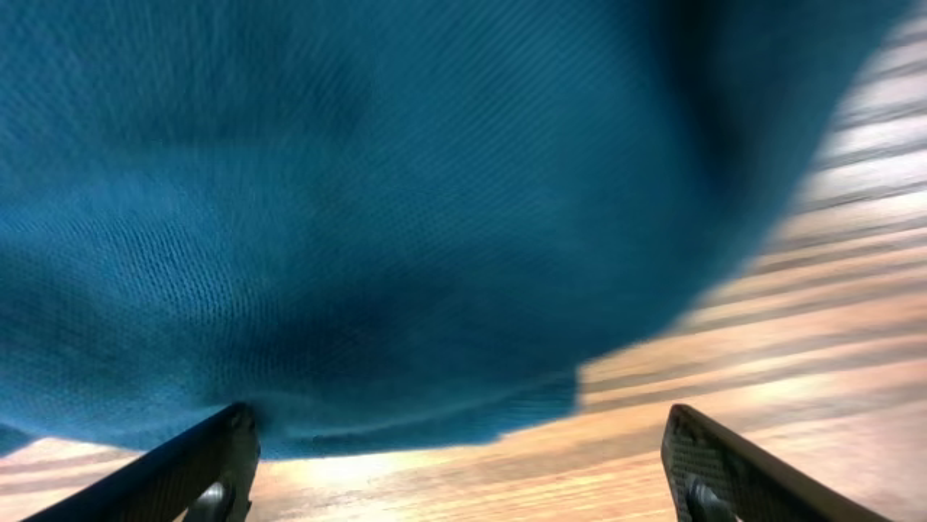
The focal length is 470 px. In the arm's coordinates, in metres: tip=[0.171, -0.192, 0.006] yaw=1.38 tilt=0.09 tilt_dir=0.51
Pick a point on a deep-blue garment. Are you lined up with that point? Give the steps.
Deep-blue garment: pixel (365, 203)
Going straight down, the gripper lands at: (455, 364)
Error right in the picture ~ -0.018 m
Error up in the picture ~ 0.040 m
Picture right, in the arm's axes = (cos(yaw), sin(yaw)) = (cos(1.38), sin(1.38)) = (0.190, 0.982)
Picture up, in the arm's axes = (-sin(yaw), cos(yaw)) = (-0.982, 0.190)
Move = error right * picture right + error up * picture up = -0.018 * (0.190, 0.982) + 0.040 * (-0.982, 0.190) = (-0.043, -0.010) m
Target = tip + move = (0.171, -0.192) + (-0.043, -0.010) = (0.128, -0.202) m
Distance to move = sqrt((-0.043)**2 + (-0.010)**2) = 0.044 m
Lined up (within 0.02 m)? 0.044 >= 0.02, so no
